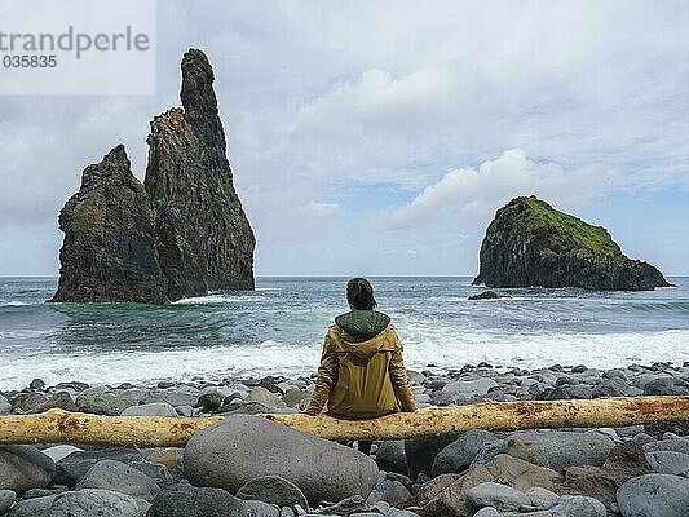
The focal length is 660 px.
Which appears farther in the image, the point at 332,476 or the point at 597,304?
the point at 597,304

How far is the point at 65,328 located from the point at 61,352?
27.7 feet

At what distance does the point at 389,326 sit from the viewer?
5525mm

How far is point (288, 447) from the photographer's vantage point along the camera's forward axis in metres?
4.84

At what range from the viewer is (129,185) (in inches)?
1982

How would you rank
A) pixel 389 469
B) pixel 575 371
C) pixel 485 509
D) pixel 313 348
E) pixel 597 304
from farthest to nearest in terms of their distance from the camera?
pixel 597 304, pixel 313 348, pixel 575 371, pixel 389 469, pixel 485 509

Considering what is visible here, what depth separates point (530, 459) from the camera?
506 centimetres

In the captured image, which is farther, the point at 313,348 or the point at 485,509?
the point at 313,348

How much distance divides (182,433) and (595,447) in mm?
3258

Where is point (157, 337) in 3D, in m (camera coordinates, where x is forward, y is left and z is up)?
(22.25, 6.29, -2.67)

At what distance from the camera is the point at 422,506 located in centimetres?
453

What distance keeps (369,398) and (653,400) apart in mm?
2646

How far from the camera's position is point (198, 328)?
83.5ft

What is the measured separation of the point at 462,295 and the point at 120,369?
50.6 meters

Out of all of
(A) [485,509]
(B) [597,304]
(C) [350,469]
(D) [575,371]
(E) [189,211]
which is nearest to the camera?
(A) [485,509]

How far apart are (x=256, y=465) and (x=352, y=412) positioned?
1.09 meters

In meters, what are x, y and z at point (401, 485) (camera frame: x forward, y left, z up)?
(5.18, -0.45, -1.78)

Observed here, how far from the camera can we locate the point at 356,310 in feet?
17.6

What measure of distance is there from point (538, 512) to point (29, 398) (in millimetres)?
7904

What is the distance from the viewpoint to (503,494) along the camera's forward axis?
4.23 metres

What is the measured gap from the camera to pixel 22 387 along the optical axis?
1280 cm

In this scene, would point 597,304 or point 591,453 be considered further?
point 597,304

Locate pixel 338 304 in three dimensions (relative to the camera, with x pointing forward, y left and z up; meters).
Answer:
(44.29, 0.43, -3.08)
